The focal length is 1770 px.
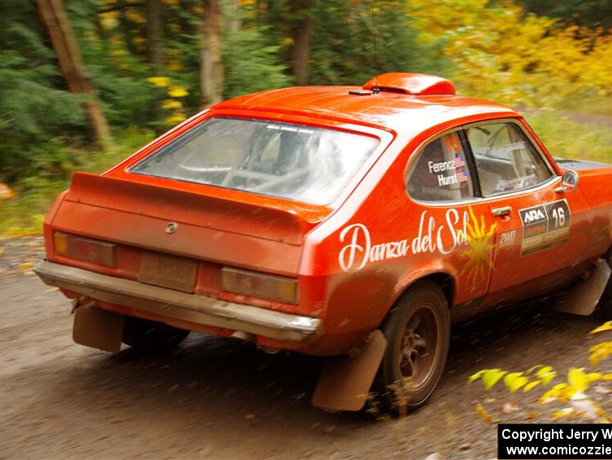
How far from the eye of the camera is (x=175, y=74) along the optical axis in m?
22.6

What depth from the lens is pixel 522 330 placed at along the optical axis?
12870mm

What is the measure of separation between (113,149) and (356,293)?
1222cm

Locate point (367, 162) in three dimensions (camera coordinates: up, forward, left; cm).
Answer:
(35, 906, -32)

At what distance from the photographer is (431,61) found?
2886 centimetres

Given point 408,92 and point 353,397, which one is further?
point 408,92

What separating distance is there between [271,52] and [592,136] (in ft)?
25.7

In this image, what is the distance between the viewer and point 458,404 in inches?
389

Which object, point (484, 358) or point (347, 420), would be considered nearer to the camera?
point (347, 420)

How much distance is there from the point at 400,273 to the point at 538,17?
44.1 meters

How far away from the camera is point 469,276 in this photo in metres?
9.90

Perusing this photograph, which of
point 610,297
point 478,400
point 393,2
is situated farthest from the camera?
point 393,2

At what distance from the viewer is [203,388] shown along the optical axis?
33.0 ft

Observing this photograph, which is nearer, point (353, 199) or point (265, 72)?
point (353, 199)

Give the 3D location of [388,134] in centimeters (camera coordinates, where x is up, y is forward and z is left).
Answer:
(51, 946, -44)

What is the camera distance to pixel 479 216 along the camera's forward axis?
10080 mm

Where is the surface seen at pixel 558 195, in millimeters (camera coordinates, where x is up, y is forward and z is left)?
(222, 11527, -1646)

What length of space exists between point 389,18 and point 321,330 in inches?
798

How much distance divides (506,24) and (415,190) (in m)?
37.6

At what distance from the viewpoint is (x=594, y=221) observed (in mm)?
12168

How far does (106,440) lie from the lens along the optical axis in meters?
8.65

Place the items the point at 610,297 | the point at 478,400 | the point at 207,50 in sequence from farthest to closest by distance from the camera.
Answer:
the point at 207,50
the point at 610,297
the point at 478,400

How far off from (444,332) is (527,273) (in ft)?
4.62
